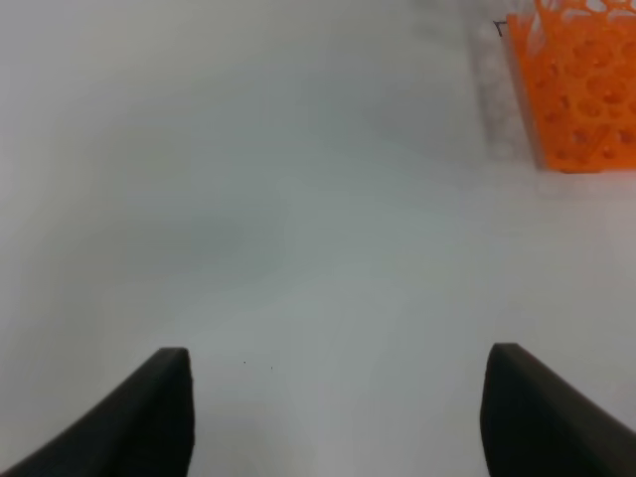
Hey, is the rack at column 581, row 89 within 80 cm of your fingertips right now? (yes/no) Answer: Yes
